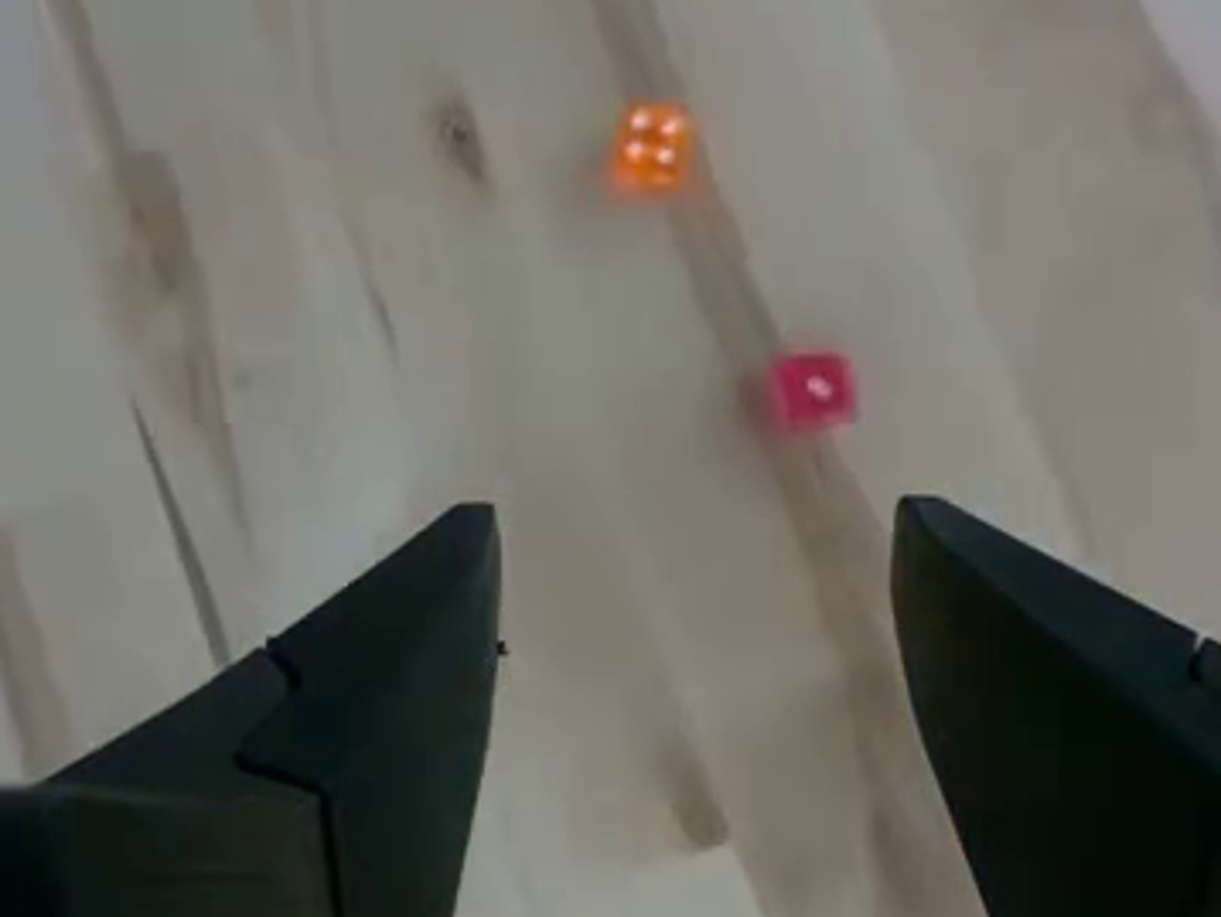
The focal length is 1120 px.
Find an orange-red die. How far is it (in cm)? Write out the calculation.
Position in the image: (656, 141)
Edges: (646, 193), (659, 102)
Size in pixels = √((659 - 646)² + (193 - 102)²) = 92 px
Physical size ≈ 1.8 cm
Distance = focal length × physical size / size in pixels = 1120 × 1.8 / 92 = 21.9 cm
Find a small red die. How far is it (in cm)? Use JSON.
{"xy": [813, 376], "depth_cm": 22.1}
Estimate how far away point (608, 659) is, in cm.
22.8
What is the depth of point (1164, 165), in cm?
23.6
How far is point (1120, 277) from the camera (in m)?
0.234
